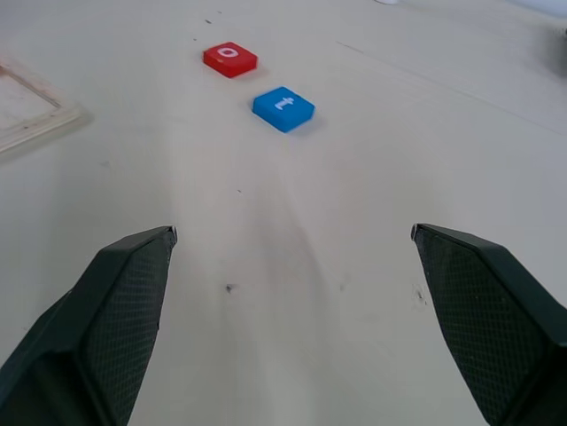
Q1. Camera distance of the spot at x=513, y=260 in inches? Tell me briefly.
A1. About 2.8 in.

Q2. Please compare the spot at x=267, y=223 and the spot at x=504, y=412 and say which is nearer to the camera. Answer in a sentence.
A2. It looks like the spot at x=504, y=412 is nearer.

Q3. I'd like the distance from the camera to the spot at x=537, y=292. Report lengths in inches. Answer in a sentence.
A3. The camera is 2.5 in from the spot at x=537, y=292.

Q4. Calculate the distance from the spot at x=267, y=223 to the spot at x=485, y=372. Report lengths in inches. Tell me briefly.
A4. Approximately 4.9 in.

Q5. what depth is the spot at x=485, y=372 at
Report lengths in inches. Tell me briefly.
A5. Around 2.8 in.

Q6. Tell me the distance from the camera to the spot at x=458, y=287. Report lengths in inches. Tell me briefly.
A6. Looks like 3.1 in.

